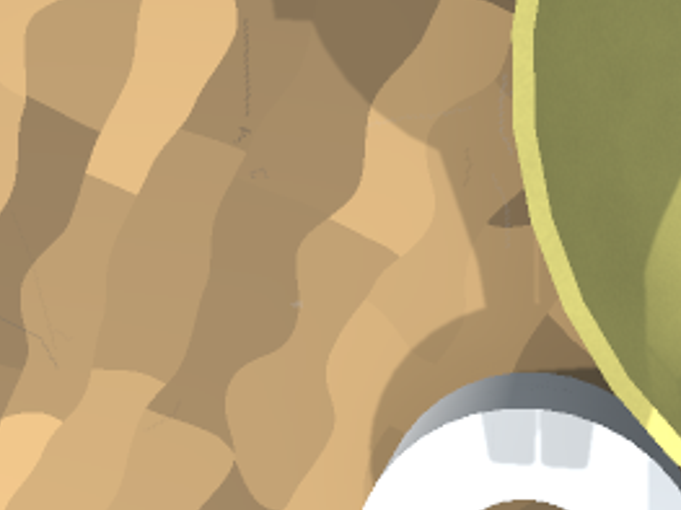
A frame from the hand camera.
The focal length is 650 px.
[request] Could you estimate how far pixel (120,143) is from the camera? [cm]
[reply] The distance between the lens and pixel (120,143) is 15.5 centimetres.
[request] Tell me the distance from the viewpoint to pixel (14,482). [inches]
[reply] The depth of pixel (14,482) is 7.0 inches.
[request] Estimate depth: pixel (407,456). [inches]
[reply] Along the camera's viewing axis, pixel (407,456) is 4.8 inches out.
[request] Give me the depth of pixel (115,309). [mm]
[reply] Pixel (115,309) is at a depth of 161 millimetres.
